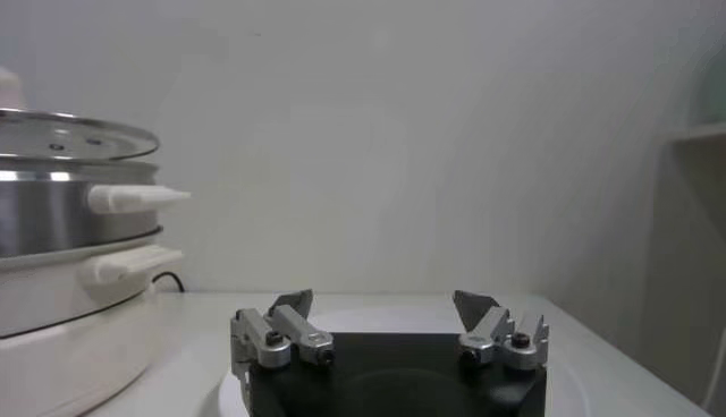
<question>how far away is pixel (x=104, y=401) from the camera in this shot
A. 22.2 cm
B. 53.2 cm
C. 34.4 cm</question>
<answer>C</answer>
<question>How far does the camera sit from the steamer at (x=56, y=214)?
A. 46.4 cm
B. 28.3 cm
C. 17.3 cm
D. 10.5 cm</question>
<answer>B</answer>
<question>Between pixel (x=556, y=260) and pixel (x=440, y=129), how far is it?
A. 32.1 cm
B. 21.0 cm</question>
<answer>A</answer>
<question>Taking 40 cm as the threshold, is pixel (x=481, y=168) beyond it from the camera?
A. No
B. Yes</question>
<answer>B</answer>
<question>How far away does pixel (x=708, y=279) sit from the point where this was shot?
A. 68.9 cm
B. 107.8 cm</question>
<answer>A</answer>
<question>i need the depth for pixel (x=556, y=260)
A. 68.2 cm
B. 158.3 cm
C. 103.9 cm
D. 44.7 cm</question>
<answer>A</answer>
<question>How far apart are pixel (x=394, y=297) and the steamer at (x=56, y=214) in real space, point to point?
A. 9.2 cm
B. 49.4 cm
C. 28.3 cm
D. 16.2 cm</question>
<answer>B</answer>
